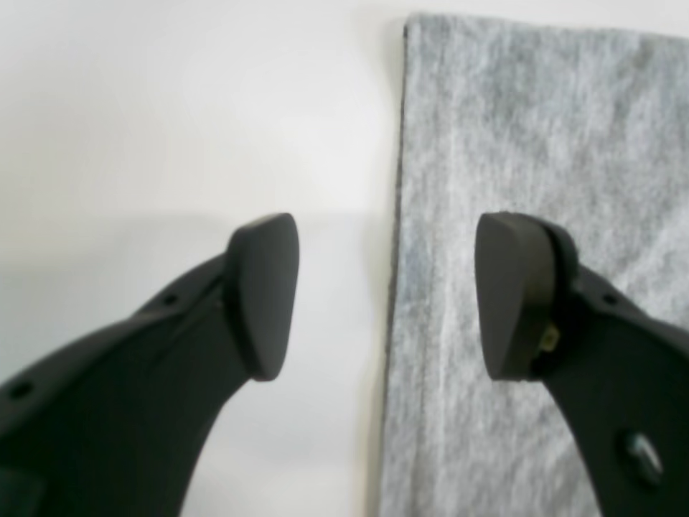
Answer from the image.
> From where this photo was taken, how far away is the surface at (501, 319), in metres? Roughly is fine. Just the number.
0.08
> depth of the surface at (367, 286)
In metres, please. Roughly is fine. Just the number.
0.15
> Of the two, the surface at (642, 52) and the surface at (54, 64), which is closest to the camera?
surface at (642, 52)
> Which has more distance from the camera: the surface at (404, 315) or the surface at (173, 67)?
surface at (173, 67)
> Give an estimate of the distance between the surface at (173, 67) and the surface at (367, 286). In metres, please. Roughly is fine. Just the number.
0.13
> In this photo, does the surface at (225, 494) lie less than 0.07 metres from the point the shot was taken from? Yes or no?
no
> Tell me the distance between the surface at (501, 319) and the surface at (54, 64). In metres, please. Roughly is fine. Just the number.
0.21
